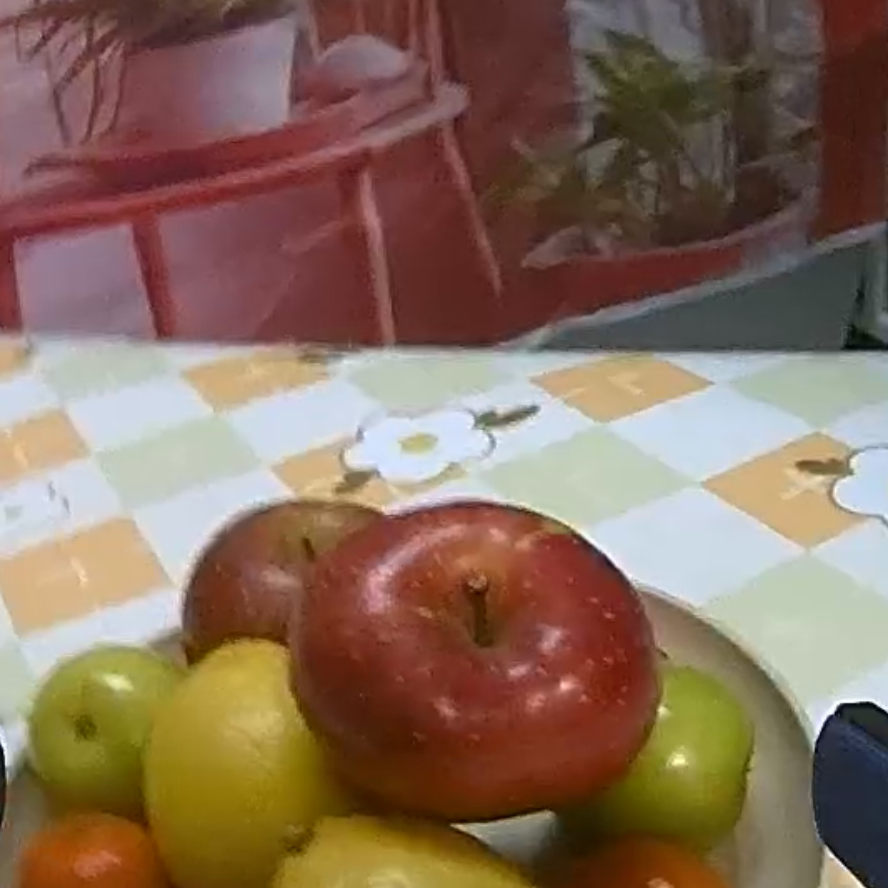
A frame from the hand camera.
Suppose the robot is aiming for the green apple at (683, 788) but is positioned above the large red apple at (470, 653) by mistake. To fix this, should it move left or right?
Right.
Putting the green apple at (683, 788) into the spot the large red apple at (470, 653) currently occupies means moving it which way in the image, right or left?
Left.
